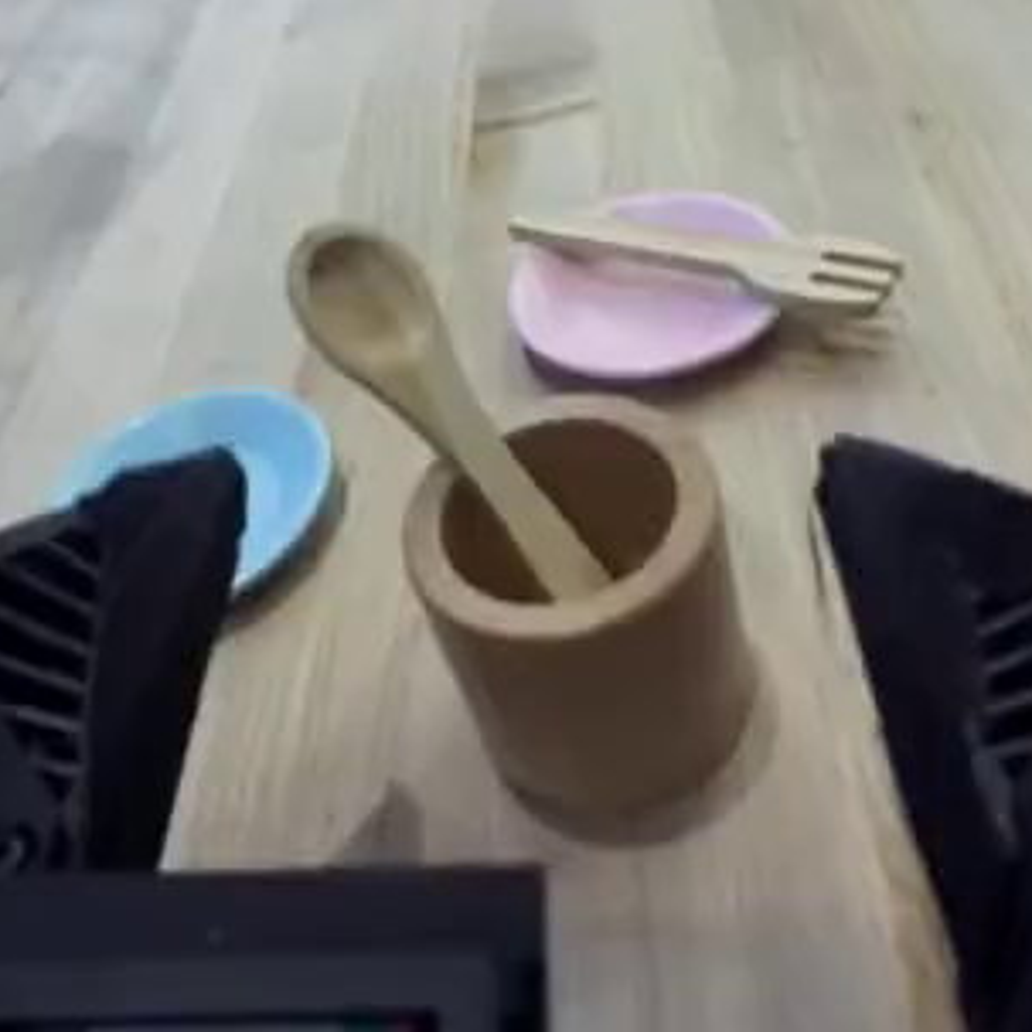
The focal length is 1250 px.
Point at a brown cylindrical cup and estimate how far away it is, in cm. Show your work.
Pixel: (611, 676)
Opposite edges: (453, 673), (723, 551)
Apparent size = sqrt((723 - 453)^2 + (673 - 551)^2) = 296 px
Actual size: about 5.3 cm
Depth = focal length * actual size / apparent size = 1250 * 5.3 / 296 = 22.4 cm
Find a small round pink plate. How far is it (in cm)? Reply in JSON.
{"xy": [618, 318], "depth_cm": 34.0}
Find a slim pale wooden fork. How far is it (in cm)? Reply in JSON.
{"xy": [829, 277], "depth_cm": 31.5}
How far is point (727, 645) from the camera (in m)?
0.227
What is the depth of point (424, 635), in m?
0.280
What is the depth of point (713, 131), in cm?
40.6
